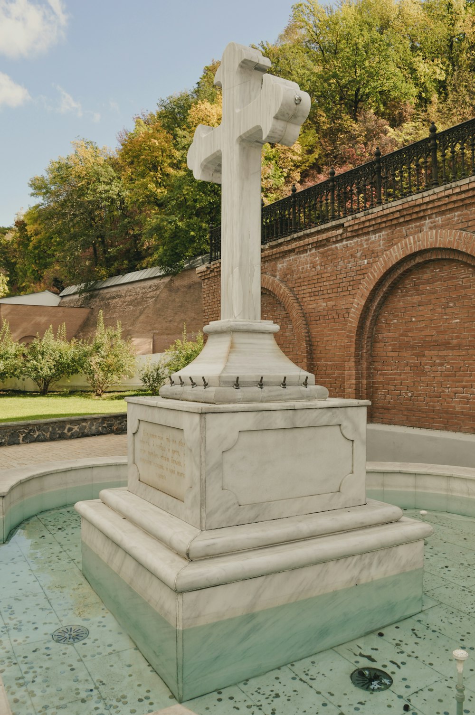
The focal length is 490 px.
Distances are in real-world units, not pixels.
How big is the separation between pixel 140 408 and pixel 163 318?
949 inches

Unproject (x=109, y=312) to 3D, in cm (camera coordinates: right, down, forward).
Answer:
(-832, -295, 3183)

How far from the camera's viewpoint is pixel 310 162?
24094mm

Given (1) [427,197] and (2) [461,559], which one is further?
(1) [427,197]

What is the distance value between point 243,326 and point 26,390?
76.9 feet

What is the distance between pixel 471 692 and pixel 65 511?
4.24m

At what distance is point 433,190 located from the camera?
303 inches

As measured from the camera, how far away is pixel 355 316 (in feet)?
29.9

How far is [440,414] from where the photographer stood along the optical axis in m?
7.87

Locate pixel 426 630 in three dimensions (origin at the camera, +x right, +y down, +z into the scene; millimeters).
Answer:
(1103, 1597, 2859)

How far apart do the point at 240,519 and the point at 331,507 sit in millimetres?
695

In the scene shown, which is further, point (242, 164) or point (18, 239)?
point (18, 239)

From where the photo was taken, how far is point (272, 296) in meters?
11.8

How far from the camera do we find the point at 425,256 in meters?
8.06

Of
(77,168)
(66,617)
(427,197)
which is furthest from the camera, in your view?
(77,168)

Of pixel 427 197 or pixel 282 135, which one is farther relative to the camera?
pixel 427 197

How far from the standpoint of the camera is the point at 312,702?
2.21 meters

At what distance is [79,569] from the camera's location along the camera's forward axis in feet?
12.4

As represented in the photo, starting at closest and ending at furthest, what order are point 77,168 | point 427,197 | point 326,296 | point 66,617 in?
point 66,617 → point 427,197 → point 326,296 → point 77,168

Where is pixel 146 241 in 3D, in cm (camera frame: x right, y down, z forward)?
(-643, -816, 3441)

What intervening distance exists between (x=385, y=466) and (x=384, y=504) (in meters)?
2.24

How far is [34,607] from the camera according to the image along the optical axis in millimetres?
3131

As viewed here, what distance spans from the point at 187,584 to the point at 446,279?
694 centimetres
